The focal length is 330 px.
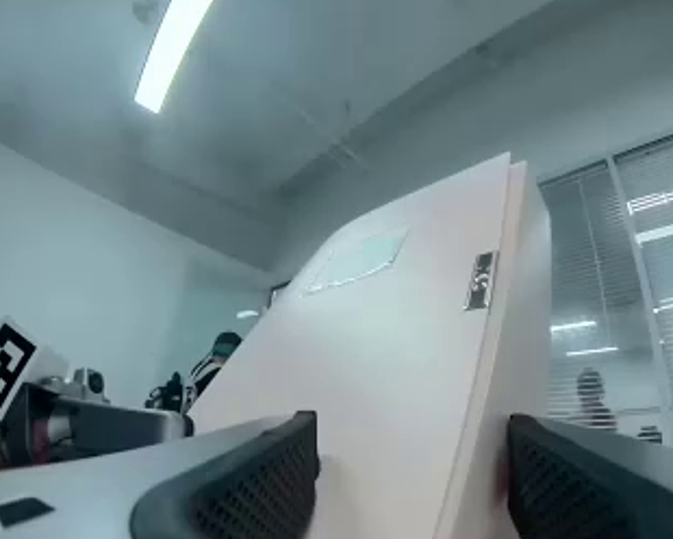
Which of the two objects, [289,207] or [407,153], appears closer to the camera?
[407,153]

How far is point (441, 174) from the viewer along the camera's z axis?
6.383 ft

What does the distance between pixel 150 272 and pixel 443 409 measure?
10.419 feet

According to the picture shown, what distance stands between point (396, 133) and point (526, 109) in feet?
3.877

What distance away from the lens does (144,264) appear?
2785 mm

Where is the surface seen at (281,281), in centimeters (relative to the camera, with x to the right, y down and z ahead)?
(-52.7, 11.4, 314.9)

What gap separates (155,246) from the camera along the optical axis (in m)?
2.876

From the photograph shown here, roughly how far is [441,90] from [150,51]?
75.91 inches

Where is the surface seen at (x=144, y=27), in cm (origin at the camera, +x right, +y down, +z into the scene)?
(-148.8, -171.5, 195.9)

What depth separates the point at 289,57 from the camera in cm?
210.7

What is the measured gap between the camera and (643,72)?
101.5cm

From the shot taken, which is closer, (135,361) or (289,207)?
(135,361)

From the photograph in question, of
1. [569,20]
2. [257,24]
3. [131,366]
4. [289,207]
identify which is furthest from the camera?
[289,207]

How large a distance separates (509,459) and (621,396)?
4.006ft

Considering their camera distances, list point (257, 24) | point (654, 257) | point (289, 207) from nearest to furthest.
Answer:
point (654, 257)
point (257, 24)
point (289, 207)

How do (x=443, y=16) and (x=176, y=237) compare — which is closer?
(x=443, y=16)

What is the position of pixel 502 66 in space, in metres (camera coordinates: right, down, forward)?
(1.106, -1.422, 1.837)

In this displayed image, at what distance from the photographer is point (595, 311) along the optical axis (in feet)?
3.250

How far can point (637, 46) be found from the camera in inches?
41.66

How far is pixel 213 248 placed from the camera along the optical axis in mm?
3179

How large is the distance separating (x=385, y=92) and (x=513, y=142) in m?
1.062

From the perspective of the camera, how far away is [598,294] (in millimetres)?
1001

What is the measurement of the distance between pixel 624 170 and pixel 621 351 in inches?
30.85
